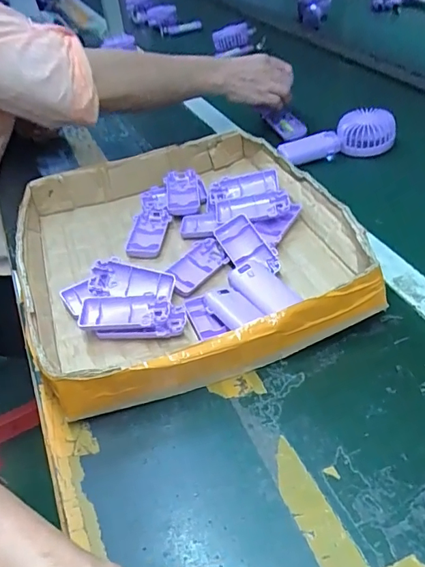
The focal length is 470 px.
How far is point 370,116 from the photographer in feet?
2.644

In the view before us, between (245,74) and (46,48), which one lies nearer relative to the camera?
(46,48)

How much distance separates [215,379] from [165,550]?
16.6 centimetres

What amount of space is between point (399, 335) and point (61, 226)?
49.0 centimetres

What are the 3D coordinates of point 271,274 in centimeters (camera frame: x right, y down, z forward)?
(6.8, -0.9, 55.2)

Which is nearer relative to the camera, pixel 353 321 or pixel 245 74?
pixel 353 321

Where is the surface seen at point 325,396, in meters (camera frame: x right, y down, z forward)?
(0.106, 0.106, 0.438)

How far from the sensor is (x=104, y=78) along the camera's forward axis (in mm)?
788

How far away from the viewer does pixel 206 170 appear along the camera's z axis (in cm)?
78.4

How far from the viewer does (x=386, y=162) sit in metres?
0.816

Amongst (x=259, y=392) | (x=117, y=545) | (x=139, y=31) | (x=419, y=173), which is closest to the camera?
(x=117, y=545)

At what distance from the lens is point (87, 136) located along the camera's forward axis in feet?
3.112

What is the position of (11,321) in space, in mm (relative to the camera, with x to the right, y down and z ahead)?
(-371, 71, 858)

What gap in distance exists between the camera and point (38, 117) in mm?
722

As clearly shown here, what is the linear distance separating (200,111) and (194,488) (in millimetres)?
709

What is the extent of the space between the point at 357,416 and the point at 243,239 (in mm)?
263

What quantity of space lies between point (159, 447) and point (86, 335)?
0.165 metres

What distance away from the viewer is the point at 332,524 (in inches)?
13.72

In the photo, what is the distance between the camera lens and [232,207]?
65.8 cm

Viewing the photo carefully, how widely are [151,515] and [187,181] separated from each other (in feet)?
1.645

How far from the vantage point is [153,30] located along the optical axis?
1711 millimetres

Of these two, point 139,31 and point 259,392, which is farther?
point 139,31

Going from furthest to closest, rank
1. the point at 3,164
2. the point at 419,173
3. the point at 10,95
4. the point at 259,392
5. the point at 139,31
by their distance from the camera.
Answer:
the point at 139,31, the point at 3,164, the point at 419,173, the point at 10,95, the point at 259,392
